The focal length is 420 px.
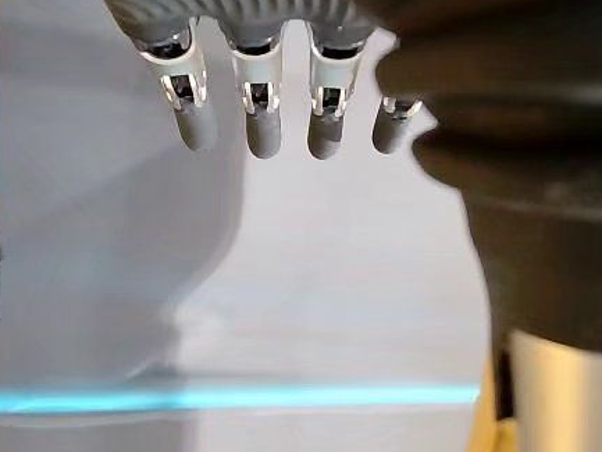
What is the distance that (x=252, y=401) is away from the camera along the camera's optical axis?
828 millimetres

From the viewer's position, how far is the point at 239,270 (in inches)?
29.86

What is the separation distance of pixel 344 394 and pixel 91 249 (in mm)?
571

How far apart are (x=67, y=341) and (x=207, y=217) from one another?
0.309 metres

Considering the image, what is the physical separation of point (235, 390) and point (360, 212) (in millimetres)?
416

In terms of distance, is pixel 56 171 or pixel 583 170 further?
pixel 56 171

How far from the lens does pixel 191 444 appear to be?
81.3 cm

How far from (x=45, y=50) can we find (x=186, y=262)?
0.381 metres

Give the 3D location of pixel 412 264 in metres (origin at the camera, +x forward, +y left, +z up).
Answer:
(0.860, -0.225, -0.078)

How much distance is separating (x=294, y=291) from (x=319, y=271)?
0.060 m

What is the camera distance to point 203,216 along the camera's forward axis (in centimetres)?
71.6

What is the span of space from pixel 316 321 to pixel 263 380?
0.501 ft

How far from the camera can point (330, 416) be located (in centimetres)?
89.2

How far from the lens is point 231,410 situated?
32.28 inches

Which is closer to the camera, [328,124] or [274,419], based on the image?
[328,124]

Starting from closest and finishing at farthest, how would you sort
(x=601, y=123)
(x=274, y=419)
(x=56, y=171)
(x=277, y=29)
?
(x=601, y=123) → (x=277, y=29) → (x=56, y=171) → (x=274, y=419)

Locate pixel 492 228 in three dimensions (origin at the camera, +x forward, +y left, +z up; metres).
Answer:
(0.061, -0.027, 0.000)

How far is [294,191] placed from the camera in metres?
0.751

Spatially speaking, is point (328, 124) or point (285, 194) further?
point (285, 194)

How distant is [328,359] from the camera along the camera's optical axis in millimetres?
857

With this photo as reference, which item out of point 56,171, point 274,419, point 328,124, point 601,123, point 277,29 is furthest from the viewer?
point 274,419

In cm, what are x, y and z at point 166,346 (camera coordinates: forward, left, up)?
(75.3, 24.1, -21.5)

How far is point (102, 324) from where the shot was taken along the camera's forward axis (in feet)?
2.329
